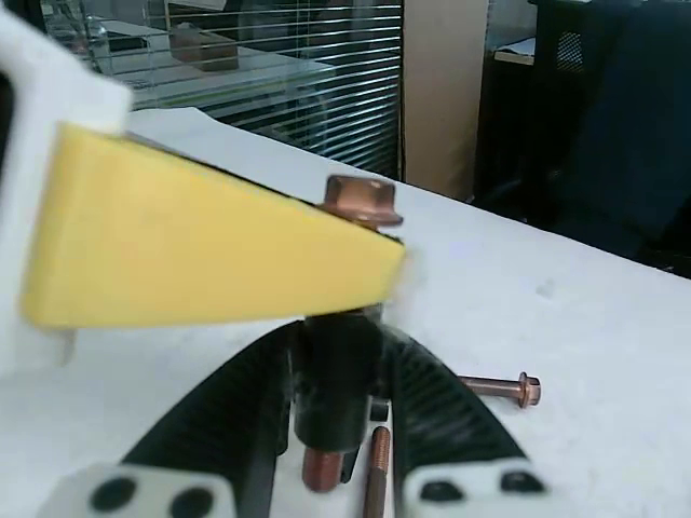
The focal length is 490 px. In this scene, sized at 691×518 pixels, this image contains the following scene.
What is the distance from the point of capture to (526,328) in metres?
0.299

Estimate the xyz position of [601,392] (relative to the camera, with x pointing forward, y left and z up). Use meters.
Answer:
(0.261, -0.139, -0.075)

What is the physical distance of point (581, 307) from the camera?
317 millimetres

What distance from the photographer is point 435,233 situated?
1.256ft

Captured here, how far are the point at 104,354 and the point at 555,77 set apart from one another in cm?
40.8

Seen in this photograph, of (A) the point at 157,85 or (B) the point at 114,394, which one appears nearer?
(B) the point at 114,394

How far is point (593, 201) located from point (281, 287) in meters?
0.354

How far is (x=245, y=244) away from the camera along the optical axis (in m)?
0.084

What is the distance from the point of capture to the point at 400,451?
3.39 inches

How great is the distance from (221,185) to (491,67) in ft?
3.078

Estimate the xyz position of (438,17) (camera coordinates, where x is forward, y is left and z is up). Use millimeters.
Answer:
(824, -164, 393)

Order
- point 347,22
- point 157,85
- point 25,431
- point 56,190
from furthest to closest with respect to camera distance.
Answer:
1. point 347,22
2. point 157,85
3. point 25,431
4. point 56,190

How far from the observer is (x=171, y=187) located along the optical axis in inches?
2.86

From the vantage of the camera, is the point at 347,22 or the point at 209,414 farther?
the point at 347,22

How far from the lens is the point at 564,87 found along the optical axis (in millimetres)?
414

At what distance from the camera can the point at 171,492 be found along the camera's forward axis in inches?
2.89

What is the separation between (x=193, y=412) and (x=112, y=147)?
5.3cm

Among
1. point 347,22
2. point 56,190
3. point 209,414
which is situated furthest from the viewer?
point 347,22

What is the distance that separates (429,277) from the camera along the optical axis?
1.109 feet

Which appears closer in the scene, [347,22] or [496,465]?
[496,465]

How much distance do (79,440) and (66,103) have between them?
0.215m

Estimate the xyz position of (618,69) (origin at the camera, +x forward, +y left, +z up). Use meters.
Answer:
(0.350, -0.198, 0.130)
